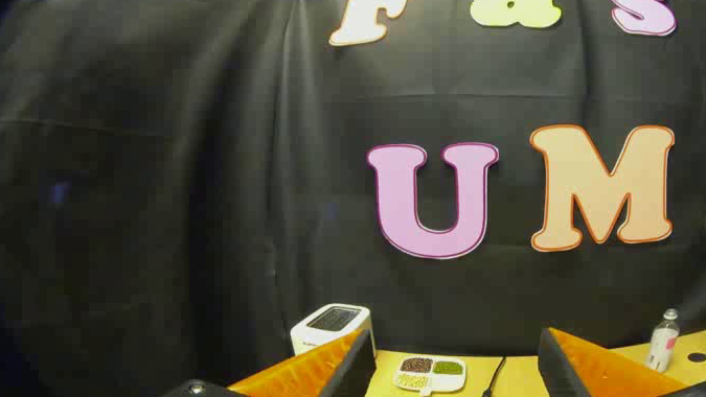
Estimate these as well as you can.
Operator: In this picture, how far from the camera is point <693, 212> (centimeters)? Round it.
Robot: It's roughly 47 cm from the lens.
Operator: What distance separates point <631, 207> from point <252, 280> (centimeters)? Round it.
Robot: Close to 98 cm.
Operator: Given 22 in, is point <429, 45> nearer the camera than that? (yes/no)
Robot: no
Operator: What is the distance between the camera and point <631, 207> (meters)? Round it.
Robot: 0.53 m.
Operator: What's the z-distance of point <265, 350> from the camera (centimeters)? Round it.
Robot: Point <265, 350> sits about 90 cm away.
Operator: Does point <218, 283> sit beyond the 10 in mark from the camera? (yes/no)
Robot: yes
